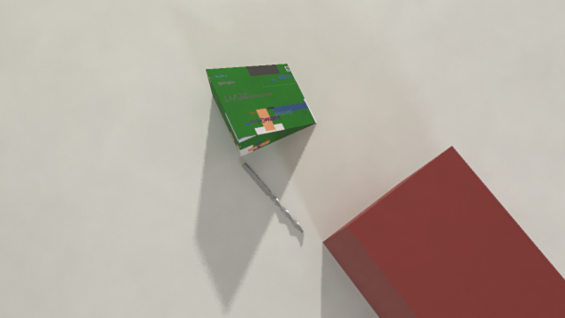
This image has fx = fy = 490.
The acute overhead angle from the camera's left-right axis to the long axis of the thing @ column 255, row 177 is 49 degrees.
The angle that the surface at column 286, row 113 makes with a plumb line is 53 degrees.
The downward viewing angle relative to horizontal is 76 degrees.
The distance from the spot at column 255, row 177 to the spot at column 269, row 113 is 4.8 cm.
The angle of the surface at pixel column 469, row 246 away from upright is 90 degrees.
